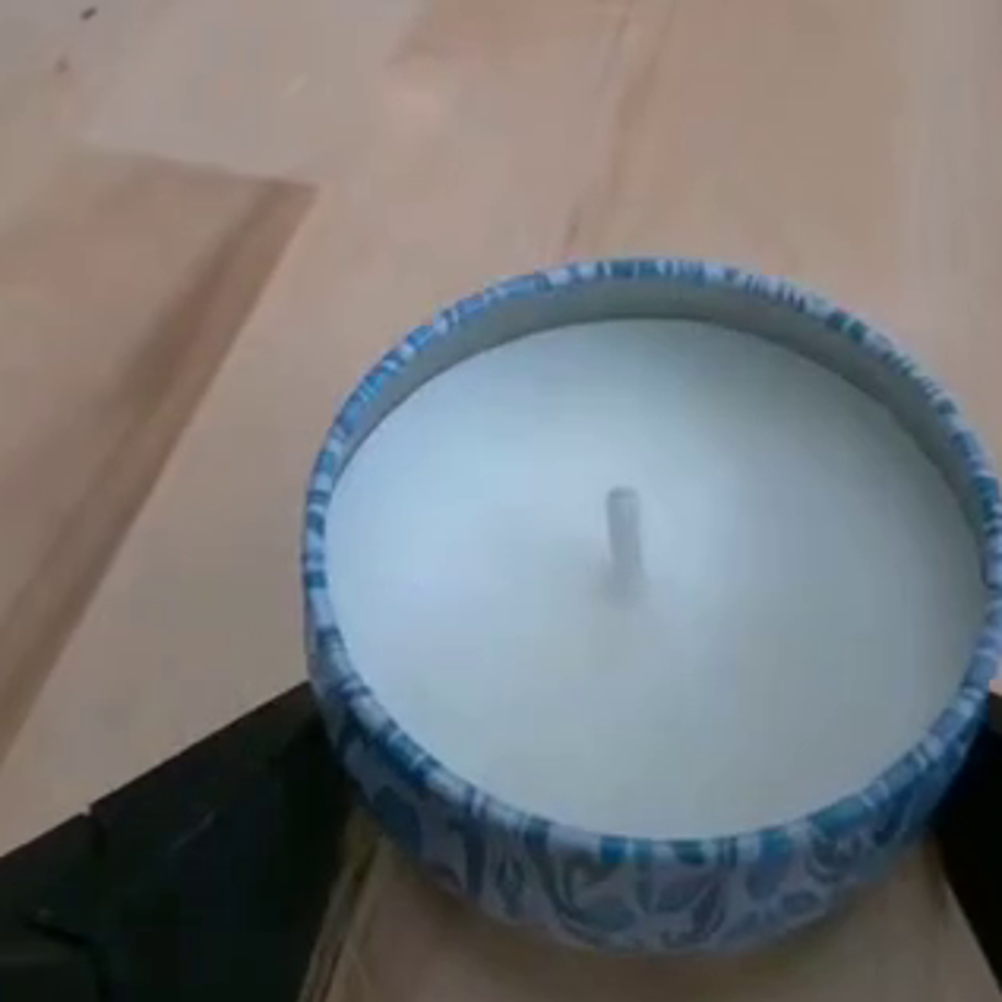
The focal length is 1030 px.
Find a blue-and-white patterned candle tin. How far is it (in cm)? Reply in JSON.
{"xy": [655, 535], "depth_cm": 9.6}
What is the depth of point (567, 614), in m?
0.092
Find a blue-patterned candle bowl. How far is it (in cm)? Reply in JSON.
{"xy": [621, 892], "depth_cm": 7.8}
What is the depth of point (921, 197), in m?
0.155
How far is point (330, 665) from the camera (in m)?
0.084
